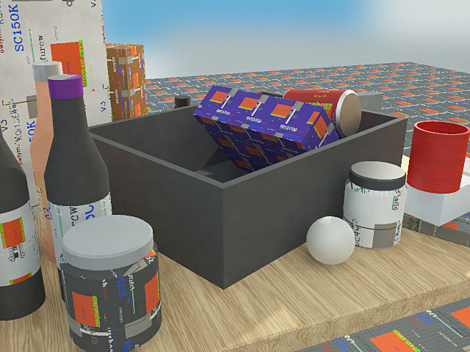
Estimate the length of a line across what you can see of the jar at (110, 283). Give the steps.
Real size ≈ 8.2 cm
Opposite edges: (63, 286), (158, 281)
Size in the image = √((158 - 63)² + (286 - 281)²) = 95 px
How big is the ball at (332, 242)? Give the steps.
Real size ≈ 5.5 cm
Opposite edges: (313, 223), (348, 257)
Size in the image = √((348 - 313)² + (257 - 223)²) = 49 px
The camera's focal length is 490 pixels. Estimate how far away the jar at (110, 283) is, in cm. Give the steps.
Depth = focal length · real size / size in the image = 490 · 8.2 / 95 = 42.3 cm
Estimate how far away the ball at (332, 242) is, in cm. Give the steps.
Depth = focal length · real size / size in the image = 490 · 5.5 / 49 = 55.0 cm
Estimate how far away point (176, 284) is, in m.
0.541
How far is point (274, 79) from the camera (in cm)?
512.5
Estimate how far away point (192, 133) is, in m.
0.833
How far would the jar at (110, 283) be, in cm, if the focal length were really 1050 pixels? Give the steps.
Depth = focal length · real size / size in the image = 1050 · 8.2 / 95 = 90.6 cm
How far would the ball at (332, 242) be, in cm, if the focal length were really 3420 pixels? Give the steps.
Depth = focal length · real size / size in the image = 3420 · 5.5 / 49 = 383.9 cm
